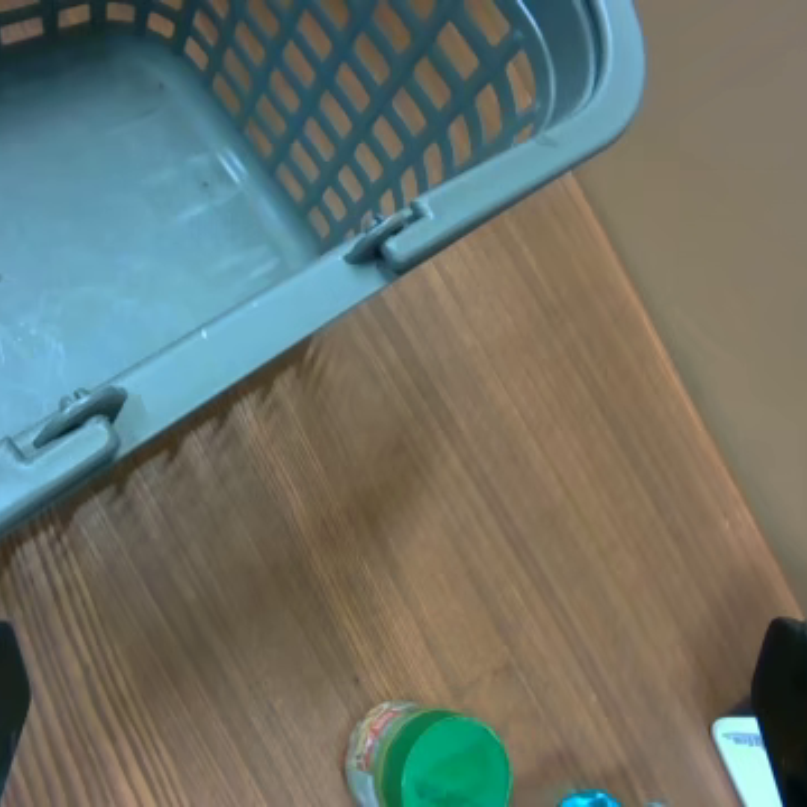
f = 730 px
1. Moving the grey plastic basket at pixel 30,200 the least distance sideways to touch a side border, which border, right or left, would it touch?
left
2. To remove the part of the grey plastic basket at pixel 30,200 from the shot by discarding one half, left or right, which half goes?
left
